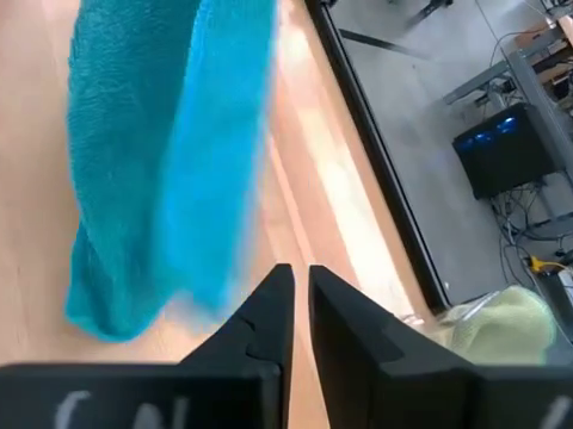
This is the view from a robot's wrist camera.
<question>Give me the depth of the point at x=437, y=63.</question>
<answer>It's roughly 321.2 centimeters from the lens.</answer>
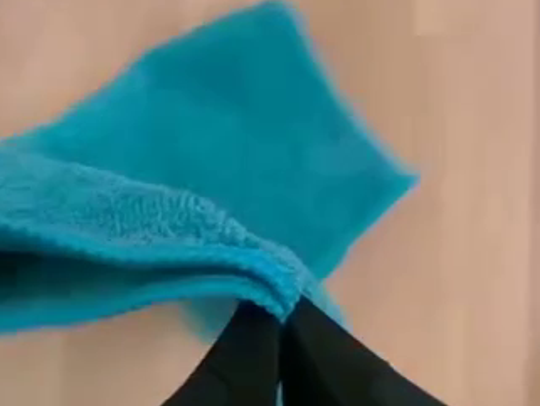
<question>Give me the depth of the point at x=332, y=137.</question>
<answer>It's roughly 30.1 centimeters from the lens.</answer>
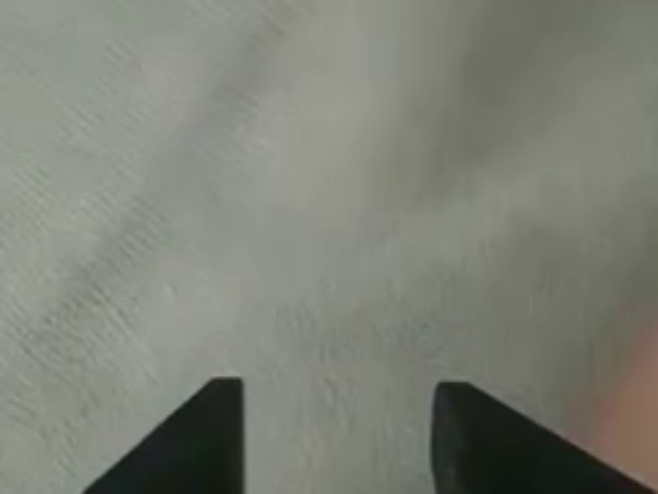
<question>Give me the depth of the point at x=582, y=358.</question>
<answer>It's roughly 15.6 centimeters from the lens.</answer>
